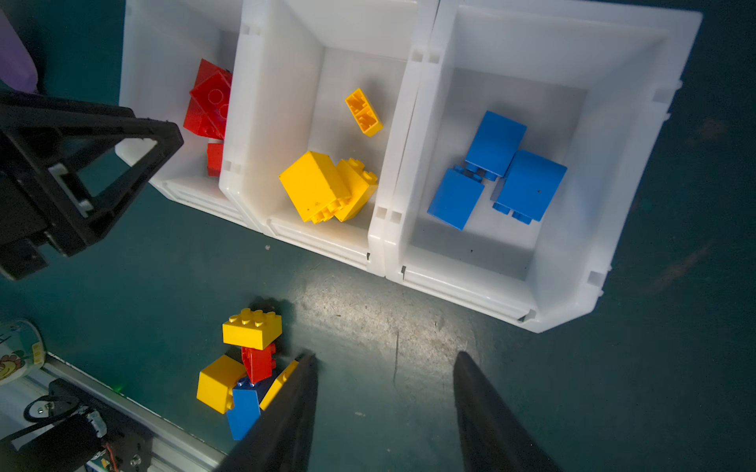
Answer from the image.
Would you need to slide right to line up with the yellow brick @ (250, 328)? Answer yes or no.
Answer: no
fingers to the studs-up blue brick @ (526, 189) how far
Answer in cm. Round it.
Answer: The separation between the fingertips and the studs-up blue brick @ (526, 189) measures 15 centimeters.
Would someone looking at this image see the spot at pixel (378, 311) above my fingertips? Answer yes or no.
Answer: Yes.
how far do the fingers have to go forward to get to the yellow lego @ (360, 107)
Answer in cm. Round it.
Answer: The yellow lego @ (360, 107) lies ahead of the gripper tips, along the gripper axis, by 19 centimeters.
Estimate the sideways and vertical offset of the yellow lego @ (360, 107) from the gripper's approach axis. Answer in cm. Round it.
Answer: To center the yellow lego @ (360, 107) on the tool axis, the gripper moves 1 centimeter left and 7 centimeters up.
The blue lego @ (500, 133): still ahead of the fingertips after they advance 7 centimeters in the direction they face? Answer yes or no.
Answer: yes
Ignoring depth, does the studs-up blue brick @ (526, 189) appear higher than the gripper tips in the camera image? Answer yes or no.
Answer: Yes.
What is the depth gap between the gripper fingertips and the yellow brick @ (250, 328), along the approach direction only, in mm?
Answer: Looking down the gripper's axis, the fingertips are behind the yellow brick @ (250, 328) by 129 millimeters.
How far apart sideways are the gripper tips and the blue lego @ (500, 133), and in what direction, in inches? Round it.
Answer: The left/right gap between the gripper fingers and the blue lego @ (500, 133) measures 4 inches right.
